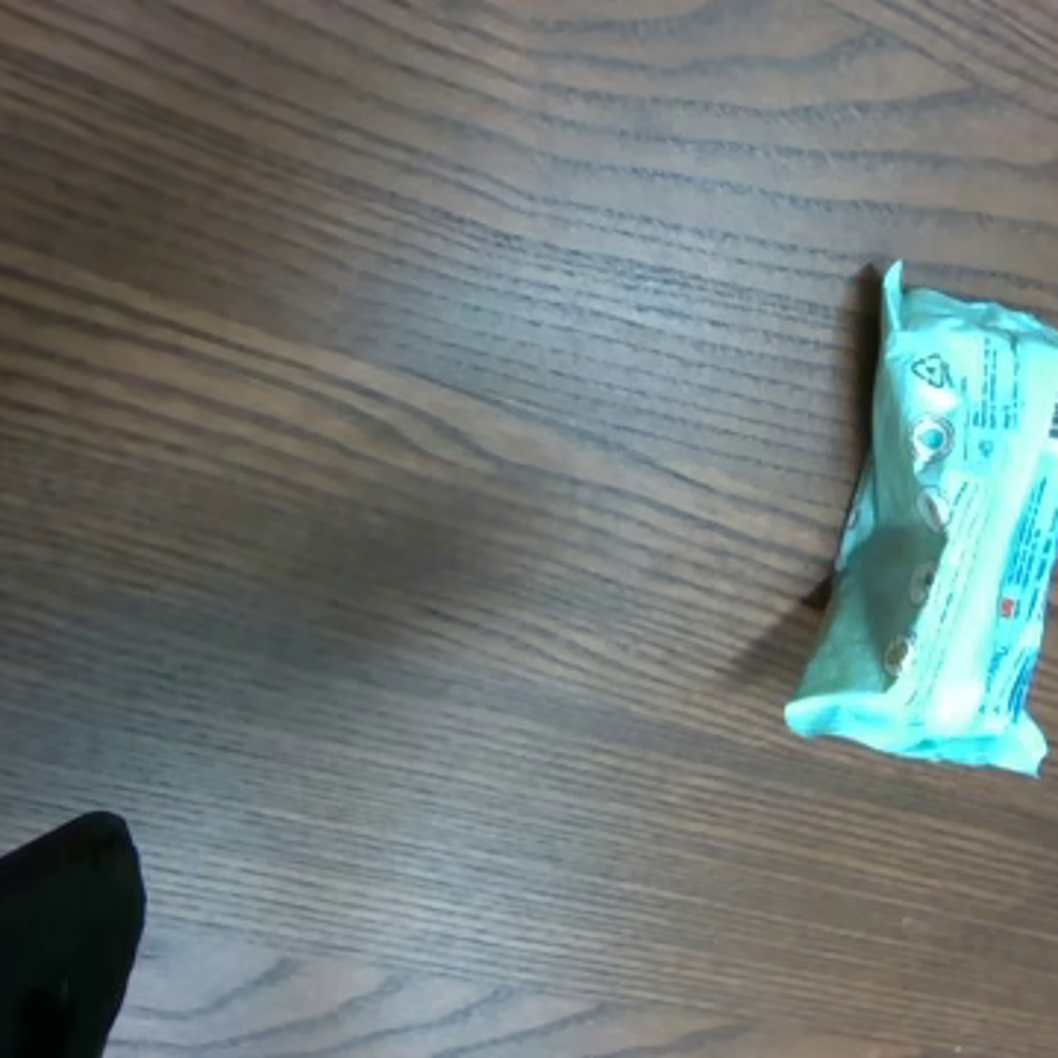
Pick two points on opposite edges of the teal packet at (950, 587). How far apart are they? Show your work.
True span ≈ 12.3 cm
Endpoints: (912, 757), (1012, 312)
Apparent span = √((1012 - 912)² + (757 - 312)²) = 456 px
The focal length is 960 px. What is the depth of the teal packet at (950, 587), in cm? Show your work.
Distance = focal length · true span / apparent span = 960 · 12.3 / 456 = 25.9 cm
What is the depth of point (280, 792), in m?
0.250
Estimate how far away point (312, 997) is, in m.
0.265
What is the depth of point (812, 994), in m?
0.305
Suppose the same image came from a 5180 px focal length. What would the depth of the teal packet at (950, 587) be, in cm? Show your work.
Distance = focal length · true span / apparent span = 5180 · 12.3 / 456 = 139.7 cm
